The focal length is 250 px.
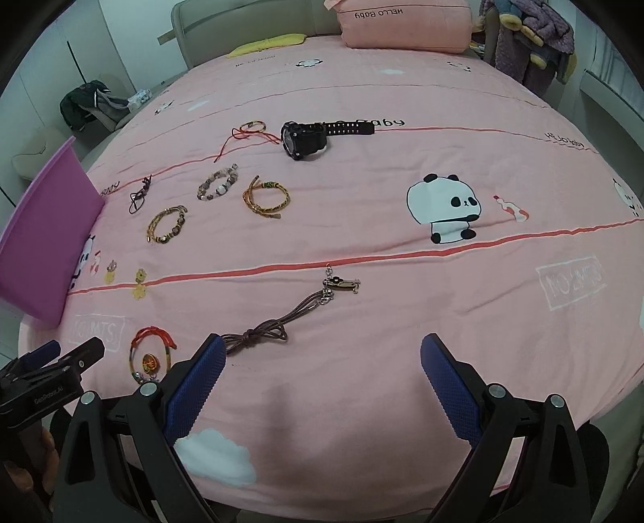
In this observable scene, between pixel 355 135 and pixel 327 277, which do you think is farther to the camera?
pixel 355 135

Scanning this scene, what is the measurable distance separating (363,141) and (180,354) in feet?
1.133

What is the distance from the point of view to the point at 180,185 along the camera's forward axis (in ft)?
1.057

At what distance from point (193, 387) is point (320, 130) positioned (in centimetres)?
32.3

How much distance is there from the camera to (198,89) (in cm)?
68.6

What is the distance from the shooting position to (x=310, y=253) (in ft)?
0.722

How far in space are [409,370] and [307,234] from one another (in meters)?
0.149

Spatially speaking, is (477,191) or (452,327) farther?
(477,191)

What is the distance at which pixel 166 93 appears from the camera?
81.7cm

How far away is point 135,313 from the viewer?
21.6 centimetres

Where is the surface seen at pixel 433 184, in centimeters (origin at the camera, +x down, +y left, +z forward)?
(-10.6, -12.9, 25.6)

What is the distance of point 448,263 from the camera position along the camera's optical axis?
0.200 m

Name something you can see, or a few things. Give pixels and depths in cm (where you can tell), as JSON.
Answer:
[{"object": "brown cord necklace", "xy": [281, 322]}, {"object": "black watch", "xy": [305, 138], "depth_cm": 28.4}]

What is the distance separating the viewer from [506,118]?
0.349m

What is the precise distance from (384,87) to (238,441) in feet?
2.178

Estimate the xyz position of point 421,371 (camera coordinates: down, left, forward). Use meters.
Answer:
(0.069, -0.070, 0.158)

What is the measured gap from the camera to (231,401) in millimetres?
164

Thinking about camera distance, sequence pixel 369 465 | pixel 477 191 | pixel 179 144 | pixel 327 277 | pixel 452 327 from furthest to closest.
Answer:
pixel 179 144, pixel 477 191, pixel 327 277, pixel 452 327, pixel 369 465
